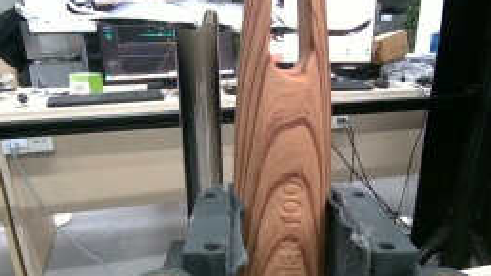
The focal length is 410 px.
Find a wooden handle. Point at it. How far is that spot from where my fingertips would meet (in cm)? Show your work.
Where the fingertips would meet: at (282, 216), depth ≈ 11.4 cm
Wooden handle: at (282, 177), depth ≈ 9.7 cm
Ahead = object depth - fingertip depth = 9.7 - 11.4 = -1.7 cm
Right of the fingertips ≈ -0.1 cm
Down from the fingertips ≈ -1.0 cm
Total distance = √(ahead² + right² + down²) = √((-1.7)² + (-0.1)² + (-1.0)²) = 2.0 cm
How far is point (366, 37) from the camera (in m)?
1.854
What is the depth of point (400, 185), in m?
1.891
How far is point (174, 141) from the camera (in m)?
1.569
